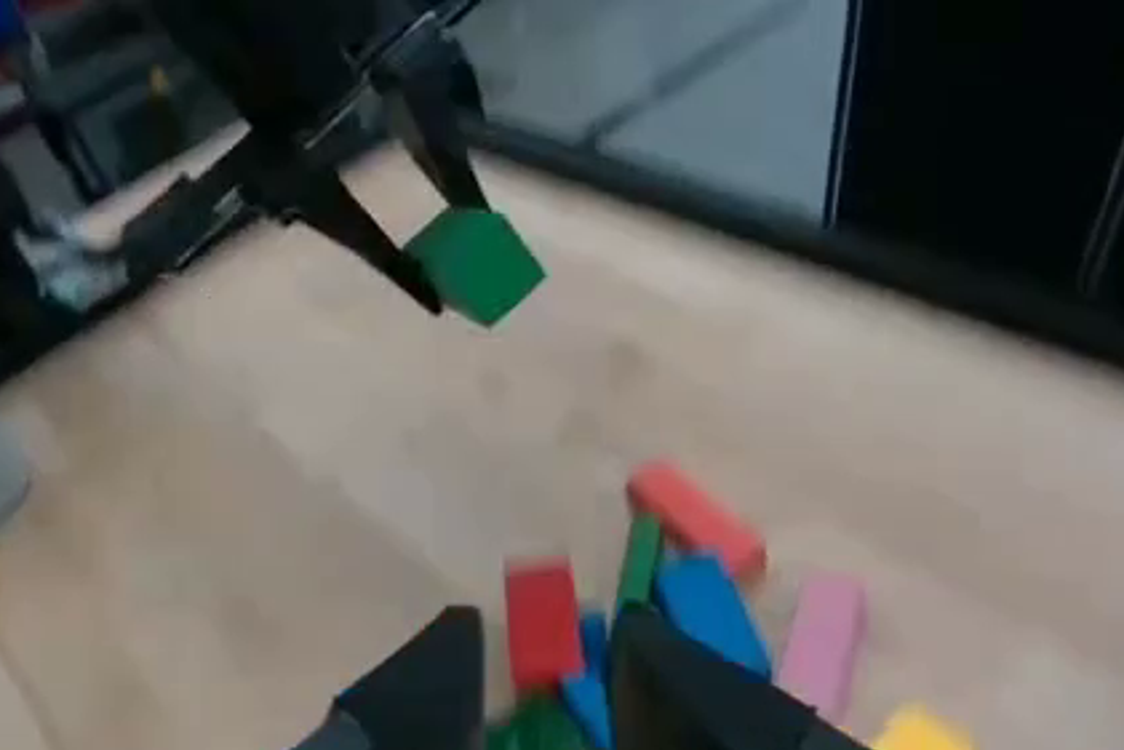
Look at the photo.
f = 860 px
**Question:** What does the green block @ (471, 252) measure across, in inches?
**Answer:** roughly 1.4 in

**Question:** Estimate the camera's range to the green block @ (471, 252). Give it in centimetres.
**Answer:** roughly 31.8 cm

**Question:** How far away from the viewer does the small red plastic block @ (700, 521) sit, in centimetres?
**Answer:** roughly 40.7 cm

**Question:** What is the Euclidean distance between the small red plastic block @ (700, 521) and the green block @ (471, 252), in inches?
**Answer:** roughly 6.9 in

